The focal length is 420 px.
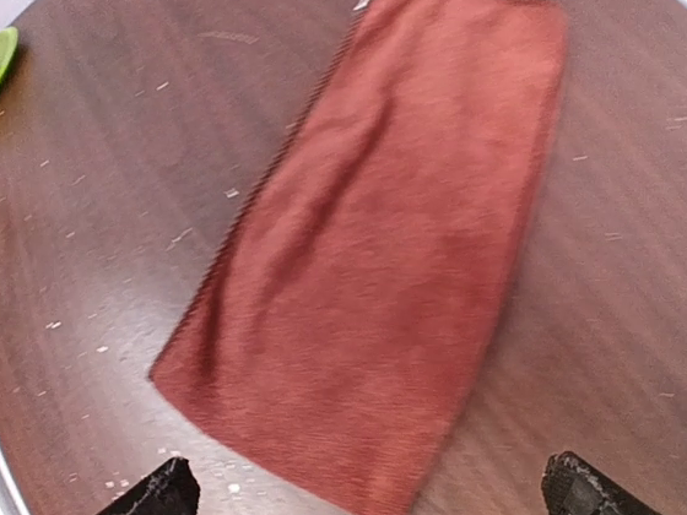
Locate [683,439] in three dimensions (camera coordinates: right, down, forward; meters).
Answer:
(0.193, 0.104, 0.165)

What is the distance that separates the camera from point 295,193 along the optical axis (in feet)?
0.721

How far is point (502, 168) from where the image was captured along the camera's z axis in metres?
0.217

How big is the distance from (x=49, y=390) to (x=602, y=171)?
39.3 centimetres

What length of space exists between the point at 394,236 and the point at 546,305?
0.089 meters

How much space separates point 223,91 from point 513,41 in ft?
0.671

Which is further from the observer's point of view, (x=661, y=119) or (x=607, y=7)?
(x=607, y=7)

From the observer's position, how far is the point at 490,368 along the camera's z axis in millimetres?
197

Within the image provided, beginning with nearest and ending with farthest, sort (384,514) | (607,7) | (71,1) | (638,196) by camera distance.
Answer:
(384,514), (638,196), (607,7), (71,1)

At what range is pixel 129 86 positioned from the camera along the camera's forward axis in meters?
0.289

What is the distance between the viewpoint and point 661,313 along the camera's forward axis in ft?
0.612

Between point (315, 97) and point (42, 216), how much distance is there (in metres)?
0.234

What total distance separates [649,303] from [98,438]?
1.131 ft

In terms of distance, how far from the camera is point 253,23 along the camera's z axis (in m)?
0.283

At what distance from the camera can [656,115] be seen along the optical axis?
8.49 inches

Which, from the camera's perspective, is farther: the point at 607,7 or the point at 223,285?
the point at 607,7

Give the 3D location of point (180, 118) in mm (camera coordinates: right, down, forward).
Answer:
(-115, -98, 269)

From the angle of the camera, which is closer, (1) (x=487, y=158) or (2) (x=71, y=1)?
(1) (x=487, y=158)

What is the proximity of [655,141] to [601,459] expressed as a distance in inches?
7.90

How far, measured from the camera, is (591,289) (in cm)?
19.8

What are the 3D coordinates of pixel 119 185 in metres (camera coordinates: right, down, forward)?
(-0.159, -0.051, 0.263)

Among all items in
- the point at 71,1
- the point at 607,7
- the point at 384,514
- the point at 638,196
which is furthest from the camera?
the point at 71,1

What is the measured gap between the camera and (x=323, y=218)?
0.708ft
